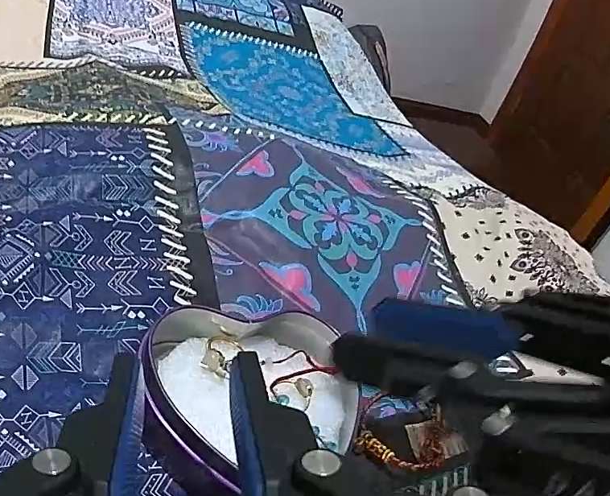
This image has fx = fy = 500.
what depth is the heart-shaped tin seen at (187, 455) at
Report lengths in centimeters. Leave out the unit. 17.3
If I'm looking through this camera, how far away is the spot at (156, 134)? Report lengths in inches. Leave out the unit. 12.2
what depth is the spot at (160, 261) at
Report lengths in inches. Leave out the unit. 10.2
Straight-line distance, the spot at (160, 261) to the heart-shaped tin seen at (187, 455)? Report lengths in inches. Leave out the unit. 4.6
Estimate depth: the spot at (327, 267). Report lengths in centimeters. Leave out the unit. 30.7
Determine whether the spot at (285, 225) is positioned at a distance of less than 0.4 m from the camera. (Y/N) Y
